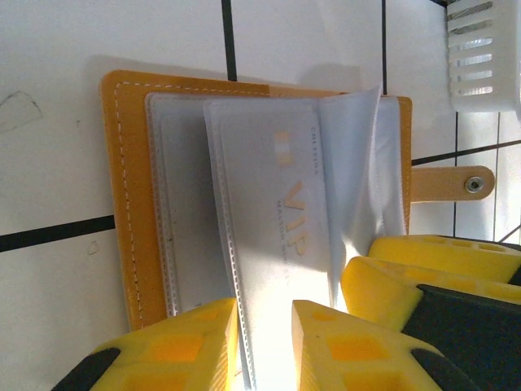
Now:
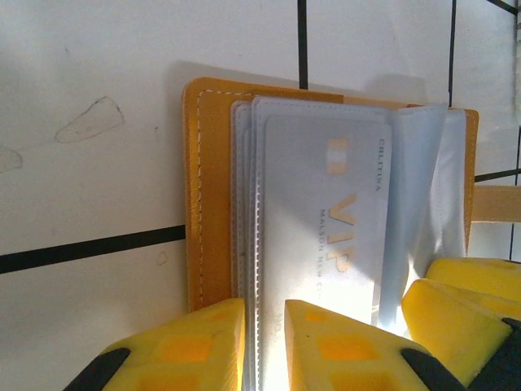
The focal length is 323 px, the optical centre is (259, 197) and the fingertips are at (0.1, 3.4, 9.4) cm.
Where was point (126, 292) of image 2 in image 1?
[56, 284]
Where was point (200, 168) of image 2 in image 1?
[123, 158]
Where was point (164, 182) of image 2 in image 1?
[89, 174]
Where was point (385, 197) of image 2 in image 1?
[322, 180]
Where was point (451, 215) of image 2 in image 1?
[390, 197]
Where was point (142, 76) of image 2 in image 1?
[59, 70]
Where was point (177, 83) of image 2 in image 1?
[95, 76]
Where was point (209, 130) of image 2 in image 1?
[129, 121]
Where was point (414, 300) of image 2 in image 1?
[350, 276]
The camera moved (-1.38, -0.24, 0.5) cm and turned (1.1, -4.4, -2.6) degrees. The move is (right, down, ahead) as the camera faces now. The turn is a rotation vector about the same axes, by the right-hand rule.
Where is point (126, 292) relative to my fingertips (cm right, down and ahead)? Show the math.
In image 1: (56, 284)
Lens distortion: small
With the camera's turn undone = (56, 284) rotated by (-1.1, 4.4, 2.6) degrees = (85, 278)
Shift in x = 85 - 126 = -41 px
Pixels from centre = 85 - 259 = -174 px
Depth = (focal length * move right - pixels from centre * move ahead) / shift = (323 * (-1.38) - (-174) * 0.5) / (-41) = (-445.74 - (-87)) / (-41) = -358.74 / (-41) = 8.7 cm
Right of the camera = (x - centre x) * depth / focal length = (126 - 259) * 8.7 / 323 = -3.6 cm
Down from the camera = (y - centre y) * depth / focal length = (292 - 197) * 8.7 / 323 = 2.6 cm
From the fingertips = (right, down, depth) - fingertips = (-3.6, 2.6, 8.7) - (0.1, 3.4, 9.4) = (-3.7, -0.8, -0.7) cm
Between the fingers? maybe
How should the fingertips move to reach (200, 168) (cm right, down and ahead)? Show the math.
In image 1: (123, 158)
Lens distortion: small
With the camera's turn undone = (123, 158) rotated by (-1.1, 4.4, 2.6) degrees = (153, 160)
Shift in x = 153 - 200 = -47 px
Pixels from centre = 153 - 259 = -106 px
Depth = (focal length * move right - pixels from centre * move ahead) / shift = (323 * (-1.38) - (-106) * 0.5) / (-47) = (-445.74 - (-53)) / (-47) = -392.74 / (-47) = 8.4 cm
Right of the camera = (x - centre x) * depth / focal length = (200 - 259) * 8.4 / 323 = -1.5 cm
Down from the camera = (y - centre y) * depth / focal length = (168 - 197) * 8.4 / 323 = -0.8 cm
From the fingertips = (right, down, depth) - fingertips = (-1.5, -0.8, 8.4) - (0.1, 3.4, 9.4) = (-1.6, -4.2, -1.0) cm
Between the fingers? no
